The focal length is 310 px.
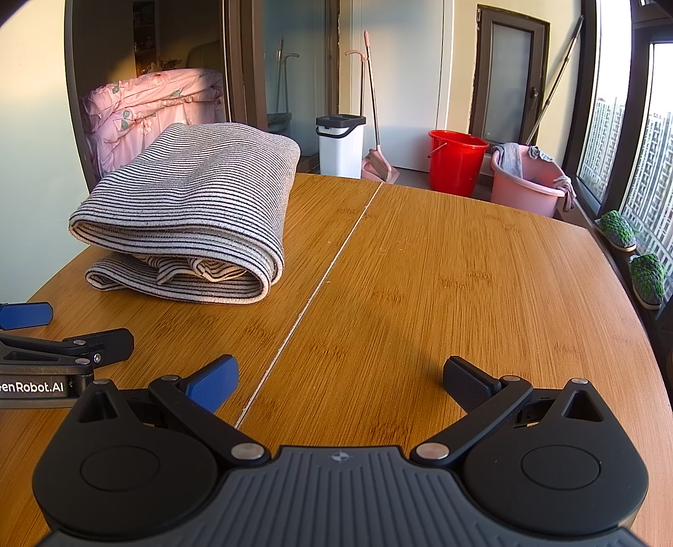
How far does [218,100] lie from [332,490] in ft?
6.53

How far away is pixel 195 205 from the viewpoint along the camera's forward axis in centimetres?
17.8

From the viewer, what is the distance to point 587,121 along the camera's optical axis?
1192 millimetres

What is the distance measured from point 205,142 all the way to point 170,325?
17.7 cm

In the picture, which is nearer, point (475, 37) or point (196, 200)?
point (196, 200)

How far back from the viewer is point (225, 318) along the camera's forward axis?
18.7cm

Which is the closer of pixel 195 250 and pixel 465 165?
pixel 195 250

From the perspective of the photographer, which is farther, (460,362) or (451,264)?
(451,264)

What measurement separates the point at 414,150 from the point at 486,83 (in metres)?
0.65

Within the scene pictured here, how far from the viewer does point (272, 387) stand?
15.0 centimetres

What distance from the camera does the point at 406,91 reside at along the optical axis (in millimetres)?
1601

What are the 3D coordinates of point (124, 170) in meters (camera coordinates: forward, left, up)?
(0.195, 0.172, 0.091)

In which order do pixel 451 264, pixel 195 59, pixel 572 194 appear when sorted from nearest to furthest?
pixel 451 264 → pixel 572 194 → pixel 195 59

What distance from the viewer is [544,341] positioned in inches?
6.66

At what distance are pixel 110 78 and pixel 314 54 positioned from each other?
246.8cm

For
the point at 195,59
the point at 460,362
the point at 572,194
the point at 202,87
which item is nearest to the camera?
the point at 460,362

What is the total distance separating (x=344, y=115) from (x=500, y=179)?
85.9 centimetres

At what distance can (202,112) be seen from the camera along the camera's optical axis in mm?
1475

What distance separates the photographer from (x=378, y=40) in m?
1.45

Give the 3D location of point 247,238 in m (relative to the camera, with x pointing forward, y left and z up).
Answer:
(0.179, 0.055, 0.027)

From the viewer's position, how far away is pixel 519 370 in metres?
0.15

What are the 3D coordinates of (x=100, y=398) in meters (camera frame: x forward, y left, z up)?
(0.065, 0.067, -0.032)

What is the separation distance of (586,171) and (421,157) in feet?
3.46
